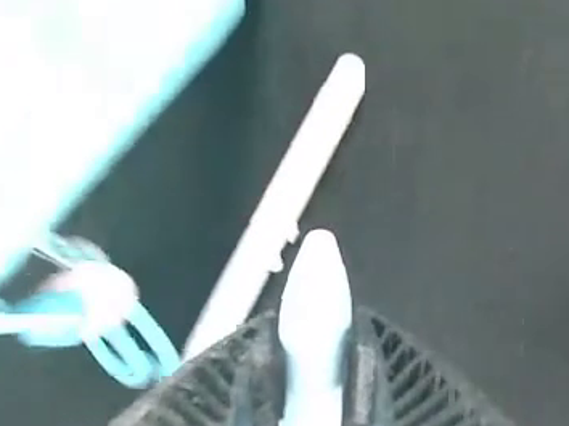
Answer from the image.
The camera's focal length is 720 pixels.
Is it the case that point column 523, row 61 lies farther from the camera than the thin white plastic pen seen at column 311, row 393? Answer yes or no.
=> Yes
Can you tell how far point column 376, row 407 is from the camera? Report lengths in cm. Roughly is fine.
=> Roughly 11 cm
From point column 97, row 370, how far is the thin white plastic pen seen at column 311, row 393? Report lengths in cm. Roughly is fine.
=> Roughly 17 cm
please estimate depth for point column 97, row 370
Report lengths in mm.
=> Roughly 278 mm
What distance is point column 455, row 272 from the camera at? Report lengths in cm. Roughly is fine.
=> Roughly 28 cm
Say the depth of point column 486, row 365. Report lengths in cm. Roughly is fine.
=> Roughly 28 cm
